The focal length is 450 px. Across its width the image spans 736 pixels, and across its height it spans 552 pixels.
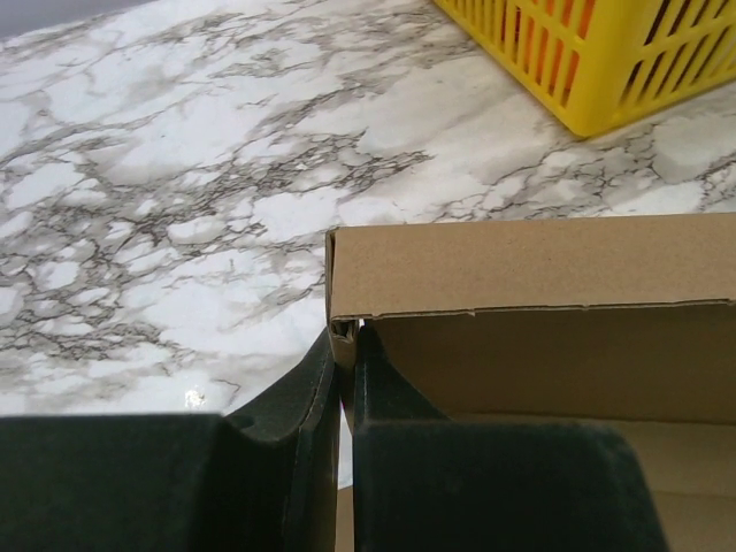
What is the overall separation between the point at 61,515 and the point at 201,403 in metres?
0.221

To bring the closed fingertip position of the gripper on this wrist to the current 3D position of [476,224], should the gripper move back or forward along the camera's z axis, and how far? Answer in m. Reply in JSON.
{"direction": "back", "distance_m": 0.040}

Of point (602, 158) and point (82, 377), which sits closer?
point (82, 377)

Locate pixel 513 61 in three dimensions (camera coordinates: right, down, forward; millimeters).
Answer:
(101, -156, 317)

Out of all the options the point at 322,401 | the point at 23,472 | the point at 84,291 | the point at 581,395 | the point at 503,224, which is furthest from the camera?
the point at 84,291

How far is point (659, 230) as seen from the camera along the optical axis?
0.101 m

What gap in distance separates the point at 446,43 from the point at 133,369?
1.115 ft

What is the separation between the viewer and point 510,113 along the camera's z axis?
0.321 meters

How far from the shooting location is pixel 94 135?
1.196 ft

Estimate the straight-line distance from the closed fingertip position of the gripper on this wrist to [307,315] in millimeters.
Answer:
109

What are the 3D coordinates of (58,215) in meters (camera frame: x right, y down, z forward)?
(-0.225, -0.047, 0.320)

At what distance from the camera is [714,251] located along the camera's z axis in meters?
0.097

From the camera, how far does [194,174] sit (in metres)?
0.326

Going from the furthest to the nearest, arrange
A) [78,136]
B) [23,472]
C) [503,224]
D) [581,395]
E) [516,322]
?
[78,136] → [581,395] → [516,322] → [503,224] → [23,472]

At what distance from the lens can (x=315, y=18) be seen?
418mm

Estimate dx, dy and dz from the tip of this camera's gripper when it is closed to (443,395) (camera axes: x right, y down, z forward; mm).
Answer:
(37, 29, 39)

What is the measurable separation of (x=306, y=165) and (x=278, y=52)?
0.149m

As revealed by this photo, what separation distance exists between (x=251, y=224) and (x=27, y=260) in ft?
0.512

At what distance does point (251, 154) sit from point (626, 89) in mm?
248

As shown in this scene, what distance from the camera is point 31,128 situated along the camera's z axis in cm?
38.0

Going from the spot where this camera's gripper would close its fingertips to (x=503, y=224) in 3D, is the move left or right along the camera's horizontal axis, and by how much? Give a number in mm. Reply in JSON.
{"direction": "right", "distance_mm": 38}

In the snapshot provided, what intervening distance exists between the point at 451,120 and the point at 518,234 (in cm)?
24.3

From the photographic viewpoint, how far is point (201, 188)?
1.042 ft

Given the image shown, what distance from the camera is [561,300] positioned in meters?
0.092

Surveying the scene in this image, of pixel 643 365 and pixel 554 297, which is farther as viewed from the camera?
pixel 643 365

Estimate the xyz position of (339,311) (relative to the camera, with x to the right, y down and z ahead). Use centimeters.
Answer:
(-0.7, 0.6, 9.7)

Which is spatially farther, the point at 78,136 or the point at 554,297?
the point at 78,136
